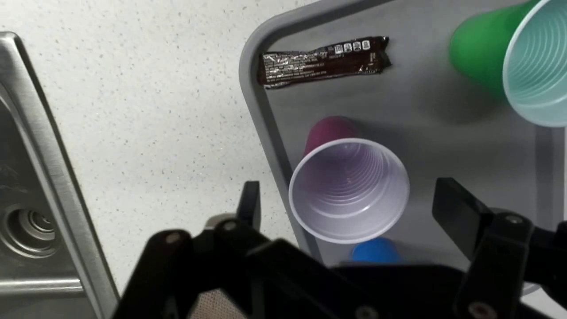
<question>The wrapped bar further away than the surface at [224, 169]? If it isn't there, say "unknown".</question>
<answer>no</answer>
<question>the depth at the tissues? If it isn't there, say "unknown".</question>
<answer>unknown</answer>
